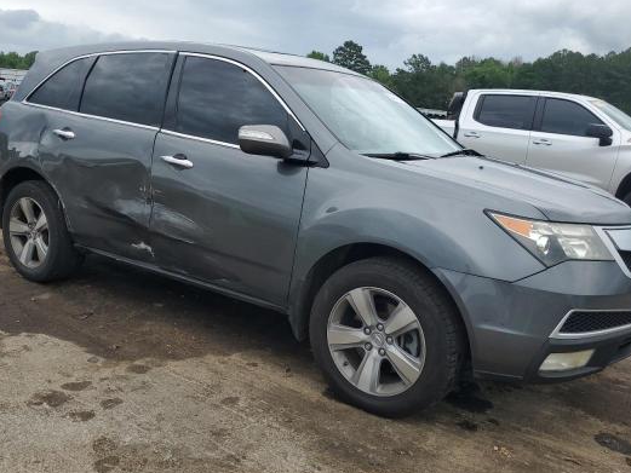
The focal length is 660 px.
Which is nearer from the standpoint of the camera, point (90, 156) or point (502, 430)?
point (502, 430)

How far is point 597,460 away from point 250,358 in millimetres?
1902

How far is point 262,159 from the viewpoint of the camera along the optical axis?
3.54m

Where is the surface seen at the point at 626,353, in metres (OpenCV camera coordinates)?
(1.52, 0.58, 3.21)

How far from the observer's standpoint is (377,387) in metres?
3.20

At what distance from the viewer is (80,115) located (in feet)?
14.6

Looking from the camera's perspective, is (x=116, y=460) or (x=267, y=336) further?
(x=267, y=336)

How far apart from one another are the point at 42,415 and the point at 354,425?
1433mm

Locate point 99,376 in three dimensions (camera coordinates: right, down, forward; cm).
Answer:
(-112, 73, 343)

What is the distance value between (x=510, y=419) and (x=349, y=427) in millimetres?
891

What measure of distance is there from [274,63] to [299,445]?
2.12 meters

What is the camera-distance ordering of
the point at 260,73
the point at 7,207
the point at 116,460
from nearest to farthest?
the point at 116,460
the point at 260,73
the point at 7,207

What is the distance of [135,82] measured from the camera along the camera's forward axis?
13.9ft

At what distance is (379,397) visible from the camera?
3.17 meters

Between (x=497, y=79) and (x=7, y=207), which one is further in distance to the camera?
(x=497, y=79)

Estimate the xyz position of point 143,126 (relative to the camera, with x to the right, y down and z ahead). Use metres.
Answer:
(-1.06, -0.68, 4.08)

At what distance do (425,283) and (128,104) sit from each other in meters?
2.33

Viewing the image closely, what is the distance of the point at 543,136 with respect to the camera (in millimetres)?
9081

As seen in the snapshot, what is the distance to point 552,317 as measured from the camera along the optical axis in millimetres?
2824

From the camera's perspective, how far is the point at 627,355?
3.22 m

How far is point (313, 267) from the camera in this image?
3352mm

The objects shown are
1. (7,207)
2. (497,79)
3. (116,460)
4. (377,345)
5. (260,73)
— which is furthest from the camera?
(497,79)

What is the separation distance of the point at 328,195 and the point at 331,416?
109cm
